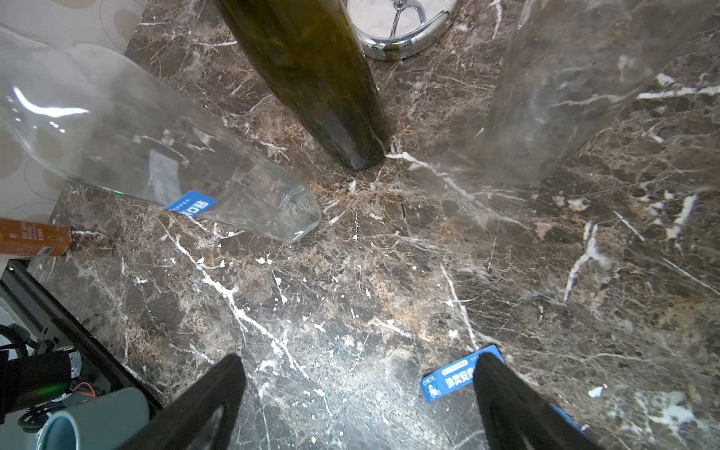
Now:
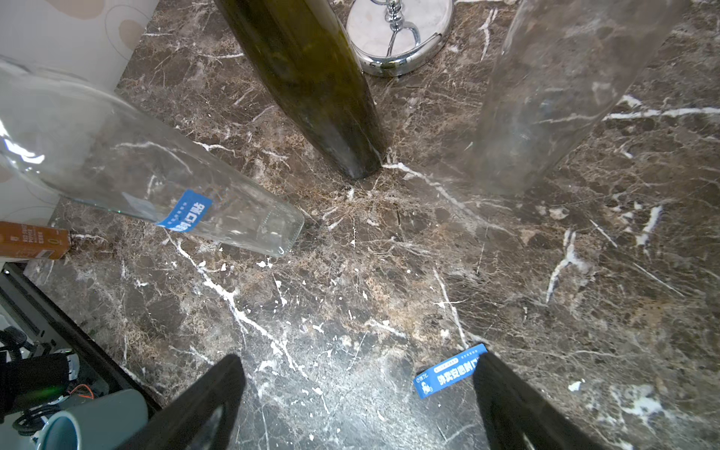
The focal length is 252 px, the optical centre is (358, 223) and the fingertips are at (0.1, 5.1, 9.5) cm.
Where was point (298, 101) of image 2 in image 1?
[295, 88]
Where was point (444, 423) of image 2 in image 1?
[453, 428]
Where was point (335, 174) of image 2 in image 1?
[336, 166]
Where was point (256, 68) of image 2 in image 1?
[250, 55]
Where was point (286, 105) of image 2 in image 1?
[282, 93]
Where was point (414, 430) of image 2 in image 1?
[420, 435]
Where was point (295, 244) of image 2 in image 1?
[295, 239]
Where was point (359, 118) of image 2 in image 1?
[361, 105]
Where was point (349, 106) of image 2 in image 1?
[350, 92]
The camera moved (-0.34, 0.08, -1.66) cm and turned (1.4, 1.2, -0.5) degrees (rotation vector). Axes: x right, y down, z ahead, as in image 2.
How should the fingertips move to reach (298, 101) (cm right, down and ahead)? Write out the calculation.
Same point in image 1: (295, 88)
Lens distortion: small
Corrected for the turn = (295, 88) rotated by (-1.4, -1.2, 0.5) degrees = (291, 95)
Parallax in x = 291 - 298 = -7 px, too small to triangulate
Estimated depth ≈ 18.5 cm
Right of the camera ≈ -4.4 cm
Down from the camera ≈ -8.4 cm
From the fingertips = (right, down, depth) - fingertips = (-4.4, -8.4, 18.5) - (0.1, 5.1, 9.5) = (-4.5, -13.5, 9.0) cm
Between the fingers? no
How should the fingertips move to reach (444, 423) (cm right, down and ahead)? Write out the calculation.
Same point in image 1: (453, 428)
Lens distortion: small
Corrected for the turn = (453, 428) rotated by (-1.4, -1.2, 0.5) degrees = (447, 438)
Parallax in y = 438 - 423 = 15 px
Pixels from centre = 438 - 223 = 215 px
Depth = (focal length · move down - pixels from centre · move ahead) / parallax = (252 · 0.08 - 215 · (-1.66)) / 15 = (20.16 - (-356.9)) / 15 = 377.06 / 15 = 25.1 cm
Right of the camera ≈ 8.6 cm
Down from the camera ≈ 18.6 cm
From the fingertips = (right, down, depth) - fingertips = (8.6, 18.6, 25.1) - (0.1, 5.1, 9.5) = (8.5, 13.5, 15.6) cm
Between the fingers? no
